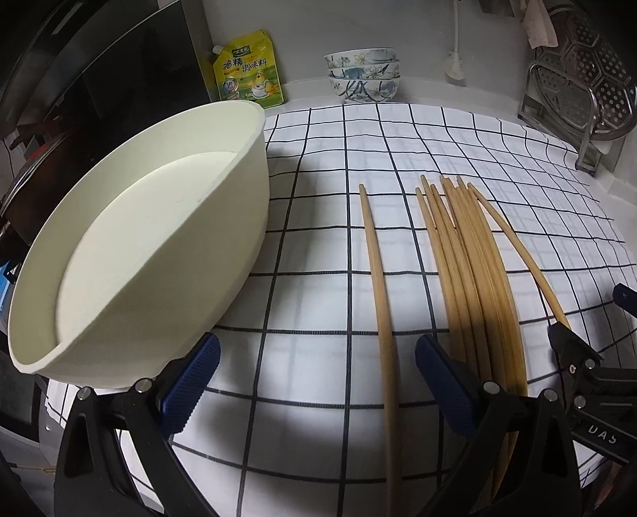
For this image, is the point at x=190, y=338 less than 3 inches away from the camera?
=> no
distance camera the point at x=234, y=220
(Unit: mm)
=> It's about 105 millimeters away.
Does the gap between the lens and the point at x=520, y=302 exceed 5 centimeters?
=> yes
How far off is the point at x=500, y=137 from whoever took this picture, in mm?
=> It's about 242 millimeters away.
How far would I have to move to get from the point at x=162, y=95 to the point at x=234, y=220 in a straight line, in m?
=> I get 0.475 meters.
